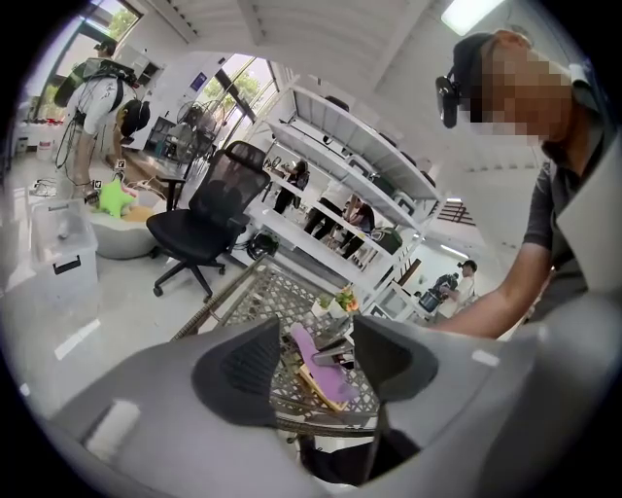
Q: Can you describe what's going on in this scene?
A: A gripper with two dark jaws is pointed at a purple item on a glass-topped table with a woven-looking pattern, while a person in a cap with a blurred-out face stands close by on the right. Behind them is a bright white room with a black office chair, white shelving and a clear plastic bin. Several other people are busy in the background, including one bending over at the left.
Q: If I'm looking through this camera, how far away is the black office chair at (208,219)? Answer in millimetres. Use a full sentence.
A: From where the picture was taken, the black office chair at (208,219) is about 1010 millimeters away.
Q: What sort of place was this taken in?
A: It looks like a bright indoor workspace with white walls, a shiny pale floor and large windows.
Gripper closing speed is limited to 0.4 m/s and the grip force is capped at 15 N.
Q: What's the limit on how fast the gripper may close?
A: The gripper's closing speed is limited to 0.4 m/s.
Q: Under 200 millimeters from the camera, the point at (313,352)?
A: No.
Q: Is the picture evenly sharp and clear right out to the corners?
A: No, the corners are black and the view is strongly curved like a fisheye lens, with softer detail towards the edges.
